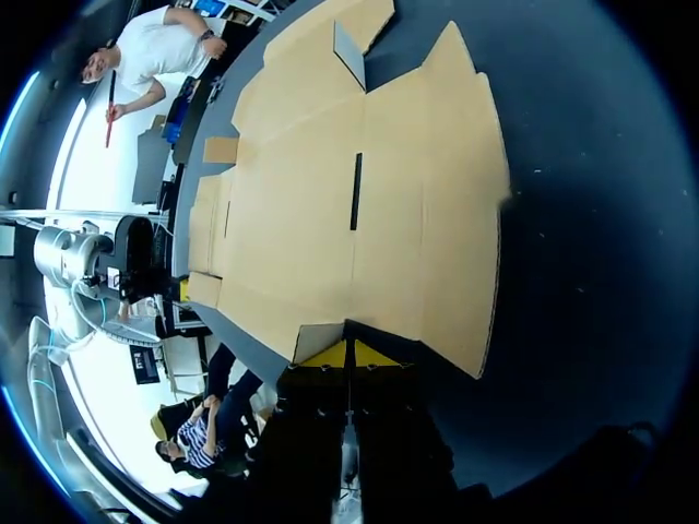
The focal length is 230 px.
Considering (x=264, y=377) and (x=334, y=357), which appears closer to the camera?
(x=334, y=357)

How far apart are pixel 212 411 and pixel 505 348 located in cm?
190.1

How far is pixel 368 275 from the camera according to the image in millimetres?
112

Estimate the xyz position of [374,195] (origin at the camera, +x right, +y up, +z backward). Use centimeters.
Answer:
(1.1, 3.3, -11.1)

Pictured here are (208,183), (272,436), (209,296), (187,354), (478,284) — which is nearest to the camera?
(272,436)

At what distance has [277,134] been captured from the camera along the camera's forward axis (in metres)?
0.178

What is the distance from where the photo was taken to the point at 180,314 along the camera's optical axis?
3.487 ft

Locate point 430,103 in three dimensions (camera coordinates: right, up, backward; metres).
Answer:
(0.039, 0.078, -0.089)

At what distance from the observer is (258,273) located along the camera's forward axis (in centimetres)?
18.3

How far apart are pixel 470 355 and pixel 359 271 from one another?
0.066 metres

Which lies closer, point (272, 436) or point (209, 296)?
point (272, 436)

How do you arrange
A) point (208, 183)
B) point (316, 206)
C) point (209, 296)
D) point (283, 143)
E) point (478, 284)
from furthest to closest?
point (208, 183) → point (209, 296) → point (283, 143) → point (316, 206) → point (478, 284)

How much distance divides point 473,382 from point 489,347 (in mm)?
18

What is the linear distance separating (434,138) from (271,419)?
0.420 feet

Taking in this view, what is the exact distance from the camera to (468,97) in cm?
7.4

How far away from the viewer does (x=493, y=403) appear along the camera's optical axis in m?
0.070

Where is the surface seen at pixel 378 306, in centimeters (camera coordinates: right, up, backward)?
(1.2, -2.1, -10.8)

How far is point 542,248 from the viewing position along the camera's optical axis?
0.063 metres

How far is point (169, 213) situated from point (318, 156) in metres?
1.306

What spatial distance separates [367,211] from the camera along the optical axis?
114 mm

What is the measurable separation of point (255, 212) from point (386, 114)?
14.1cm

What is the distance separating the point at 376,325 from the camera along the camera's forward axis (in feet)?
0.354

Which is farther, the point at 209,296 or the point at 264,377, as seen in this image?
the point at 209,296
